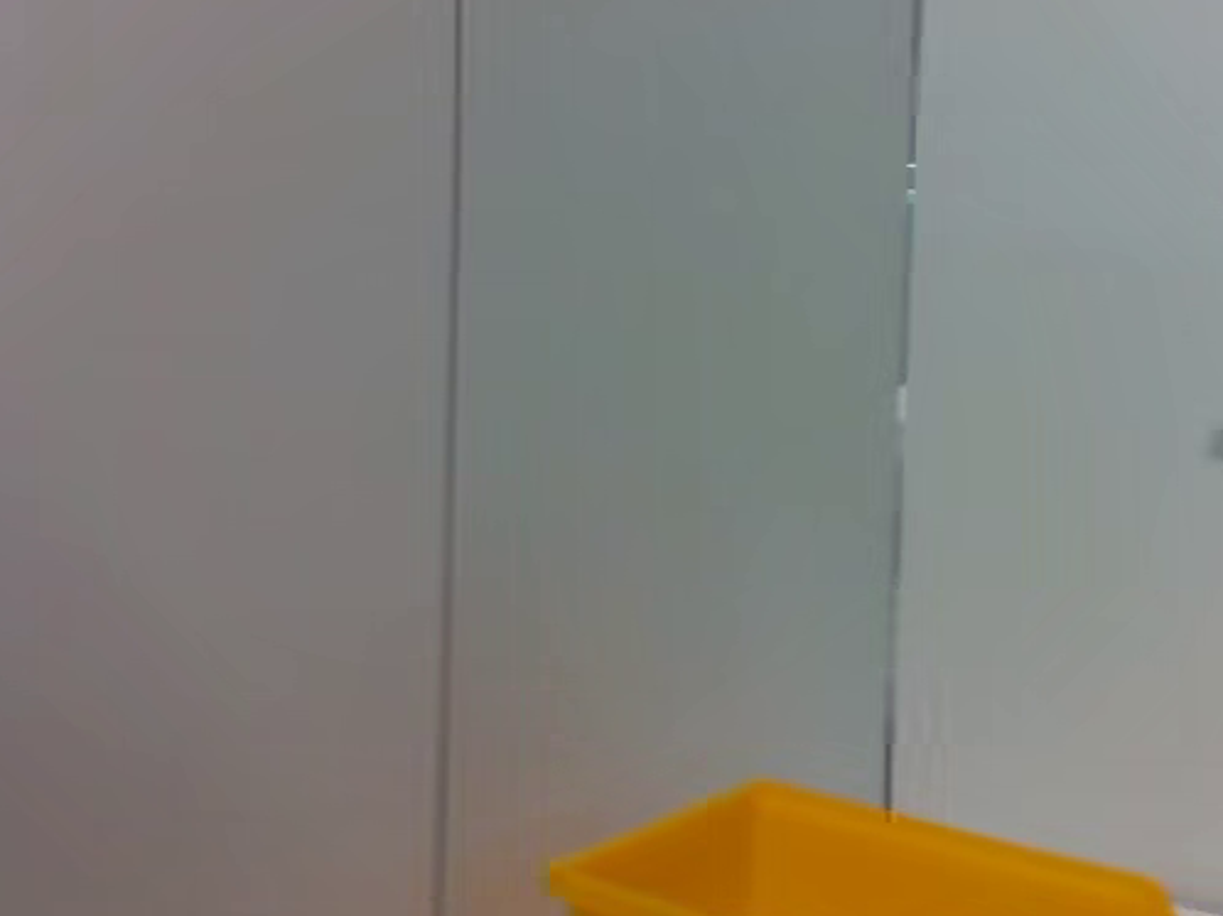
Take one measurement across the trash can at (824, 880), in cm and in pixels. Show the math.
Actual size ~ 22.4 cm
Opposite edges: (548, 880), (1153, 880)
Apparent size = 1153 - 548 = 605 px
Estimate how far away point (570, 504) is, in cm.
65.1
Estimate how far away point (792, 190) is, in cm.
79.7
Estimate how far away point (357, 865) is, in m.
0.558
